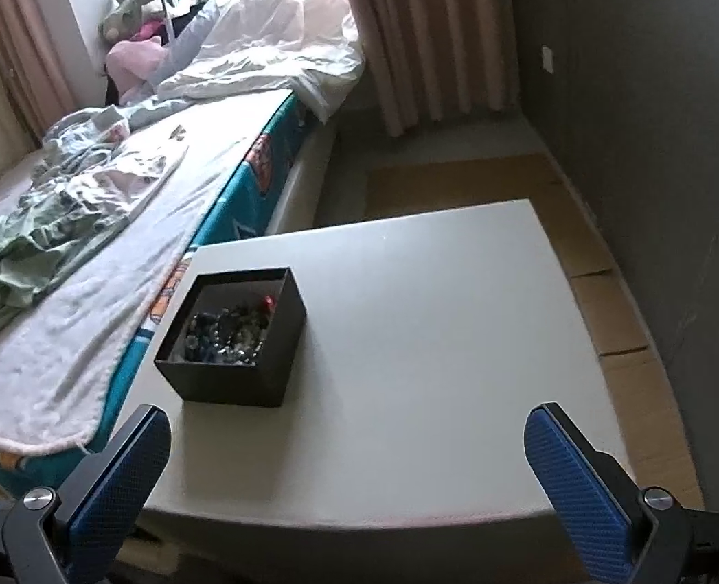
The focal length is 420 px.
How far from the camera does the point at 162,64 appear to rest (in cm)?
153.7

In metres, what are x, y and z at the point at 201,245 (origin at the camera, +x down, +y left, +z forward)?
(-0.068, 0.230, 0.585)

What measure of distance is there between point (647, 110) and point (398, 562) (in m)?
0.89

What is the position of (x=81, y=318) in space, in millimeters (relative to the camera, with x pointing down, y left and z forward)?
(37, 384, 495)

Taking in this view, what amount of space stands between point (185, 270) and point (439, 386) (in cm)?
36.6

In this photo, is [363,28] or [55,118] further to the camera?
[55,118]

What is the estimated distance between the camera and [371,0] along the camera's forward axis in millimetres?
1295

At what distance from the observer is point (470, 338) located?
35.4 cm

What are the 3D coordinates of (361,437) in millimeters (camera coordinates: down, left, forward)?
(110, -2, 306)

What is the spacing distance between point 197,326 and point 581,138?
1179mm

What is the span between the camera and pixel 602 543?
64 millimetres

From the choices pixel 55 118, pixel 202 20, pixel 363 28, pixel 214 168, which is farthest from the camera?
pixel 55 118

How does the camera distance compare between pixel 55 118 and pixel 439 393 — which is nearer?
pixel 439 393

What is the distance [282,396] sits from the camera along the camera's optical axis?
13.63 inches

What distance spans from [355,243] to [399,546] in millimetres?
327

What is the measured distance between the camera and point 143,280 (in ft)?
1.71

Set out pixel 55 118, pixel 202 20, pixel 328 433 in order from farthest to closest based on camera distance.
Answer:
1. pixel 55 118
2. pixel 202 20
3. pixel 328 433

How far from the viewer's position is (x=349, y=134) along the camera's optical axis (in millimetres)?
1801

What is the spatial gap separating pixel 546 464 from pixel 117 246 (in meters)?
0.70

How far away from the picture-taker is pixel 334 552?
0.975 ft

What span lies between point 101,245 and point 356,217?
84.9 cm

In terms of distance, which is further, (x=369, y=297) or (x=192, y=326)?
(x=369, y=297)

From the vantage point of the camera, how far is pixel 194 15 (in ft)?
5.45
